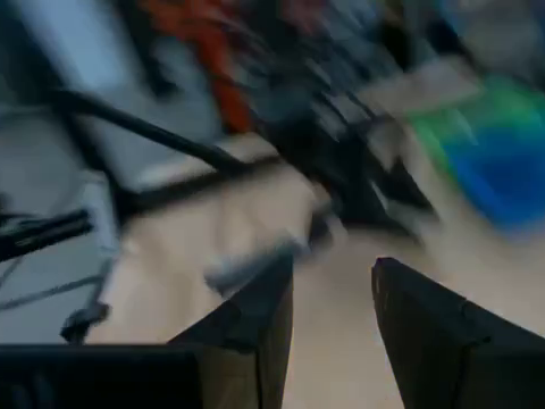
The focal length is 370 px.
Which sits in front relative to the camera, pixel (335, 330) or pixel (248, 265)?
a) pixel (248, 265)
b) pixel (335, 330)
b
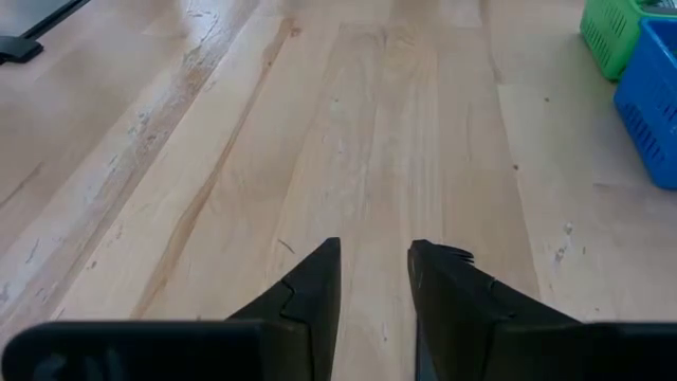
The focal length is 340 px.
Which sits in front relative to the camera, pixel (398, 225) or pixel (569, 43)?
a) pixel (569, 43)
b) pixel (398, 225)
b
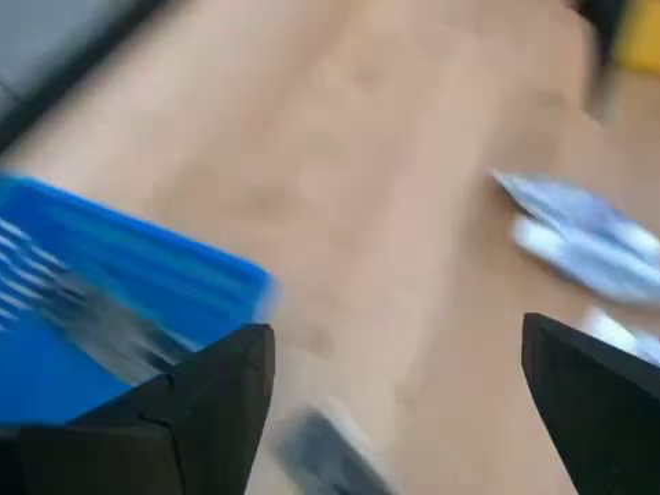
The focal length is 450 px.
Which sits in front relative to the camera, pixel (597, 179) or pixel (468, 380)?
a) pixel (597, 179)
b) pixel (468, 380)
b
